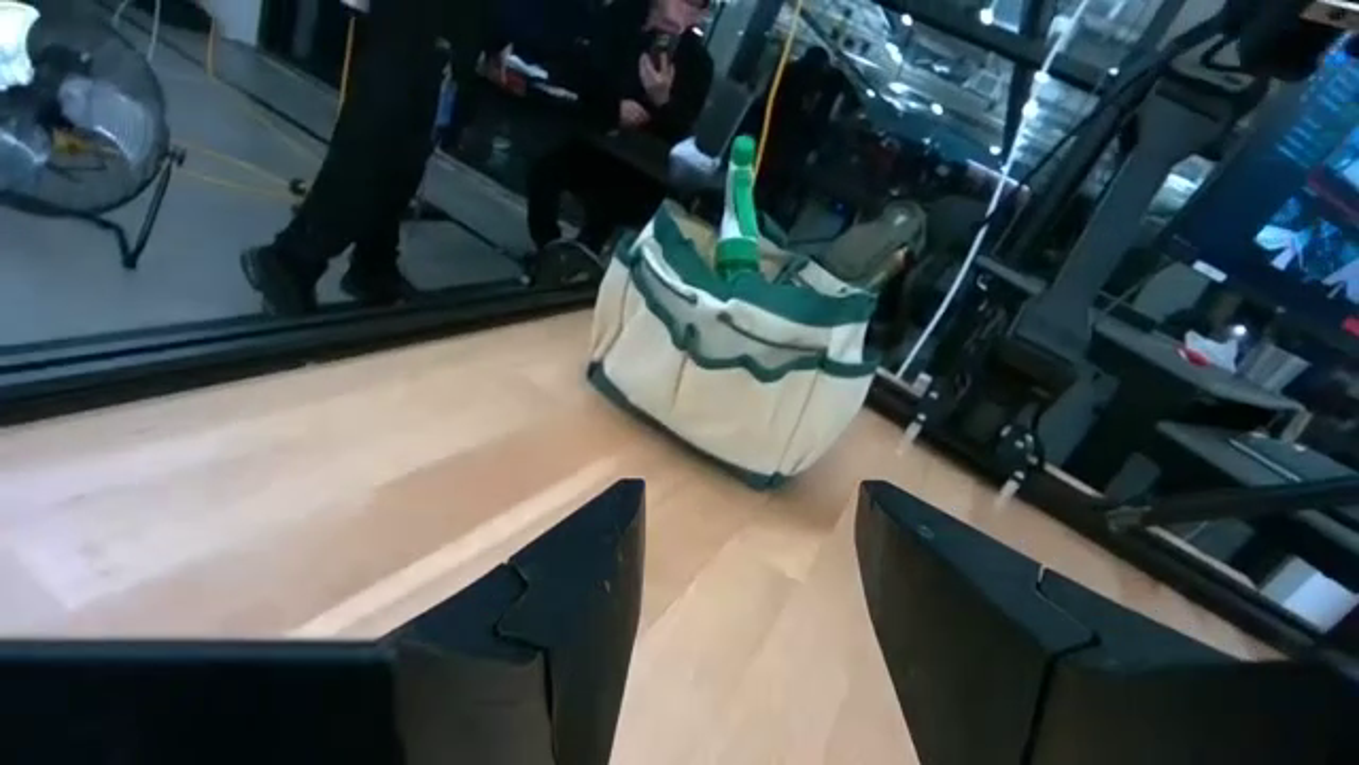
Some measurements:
Question: Looking at the bag located at (729, 360), how wide is it? Use inches. Answer in JSON.
Answer: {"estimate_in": 7.4}

